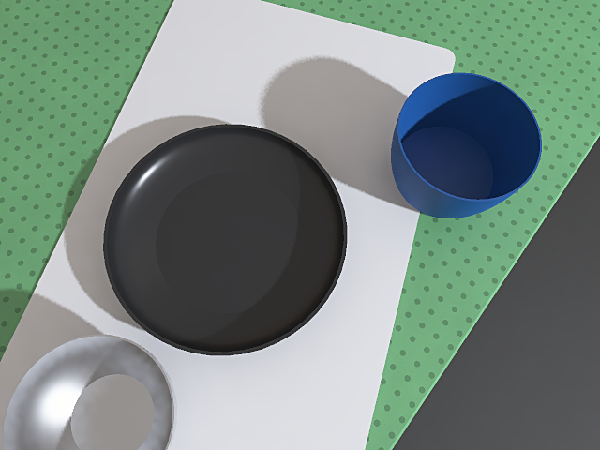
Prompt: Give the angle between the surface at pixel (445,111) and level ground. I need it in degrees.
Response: 77

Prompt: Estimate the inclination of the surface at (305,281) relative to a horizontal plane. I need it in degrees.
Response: 21

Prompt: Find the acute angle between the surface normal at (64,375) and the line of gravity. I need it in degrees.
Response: 54

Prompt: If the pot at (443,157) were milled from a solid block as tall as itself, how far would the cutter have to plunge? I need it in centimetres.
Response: 5.9

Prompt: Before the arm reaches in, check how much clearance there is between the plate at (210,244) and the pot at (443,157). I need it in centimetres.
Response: 4.5

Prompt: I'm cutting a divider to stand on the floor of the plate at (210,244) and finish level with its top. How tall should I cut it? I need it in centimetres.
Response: 2.2

